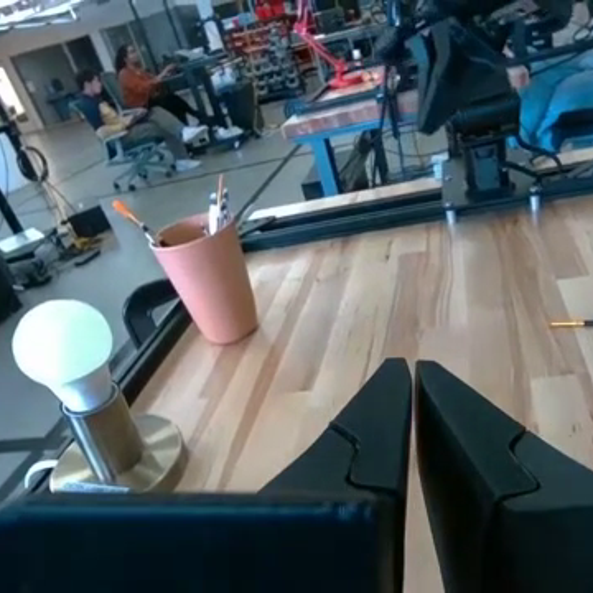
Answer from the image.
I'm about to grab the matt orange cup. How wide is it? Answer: 7.0 cm
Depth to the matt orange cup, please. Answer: 50.9 cm
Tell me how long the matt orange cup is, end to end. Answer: 13.6 cm
